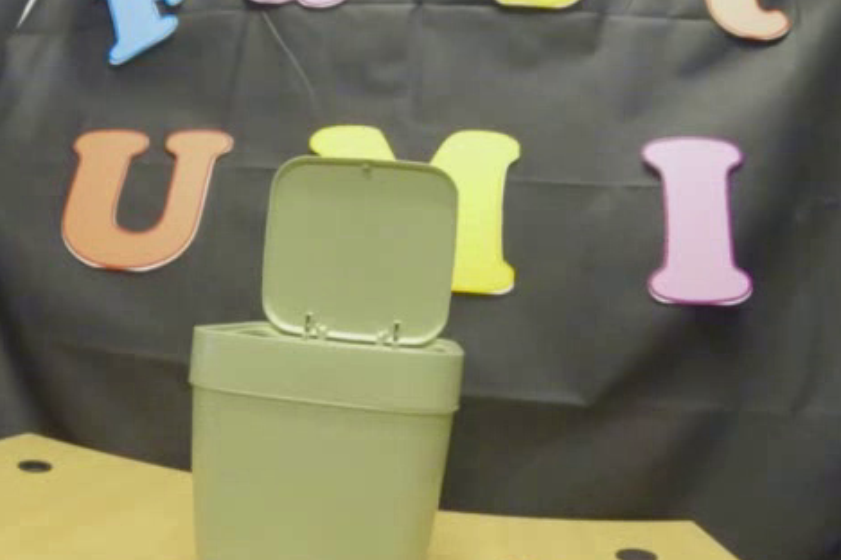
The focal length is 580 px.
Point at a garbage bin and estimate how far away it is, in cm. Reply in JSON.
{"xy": [324, 492], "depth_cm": 40.0}
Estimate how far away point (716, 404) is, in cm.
76.4
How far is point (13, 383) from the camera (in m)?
0.955
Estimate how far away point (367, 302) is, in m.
0.575
